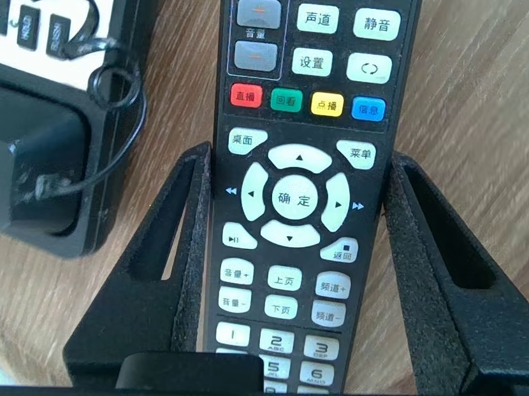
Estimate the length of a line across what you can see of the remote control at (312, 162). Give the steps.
Real span ≈ 4.9 cm
Opposite edges: (215, 157), (387, 167)
Span in pixels = √((387 − 215)² + (167 − 157)²) = 172 px
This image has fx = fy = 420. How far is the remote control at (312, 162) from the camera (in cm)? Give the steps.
Distance from the camera = focal length × real span / span in pixels = 420 × 4.9 / 172 = 12.0 cm
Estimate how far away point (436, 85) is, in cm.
14.6
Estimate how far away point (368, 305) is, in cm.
16.5
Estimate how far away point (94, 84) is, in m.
0.15
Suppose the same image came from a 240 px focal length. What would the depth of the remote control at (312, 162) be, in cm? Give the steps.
Distance from the camera = focal length × real span / span in pixels = 240 × 4.9 / 172 = 6.8 cm
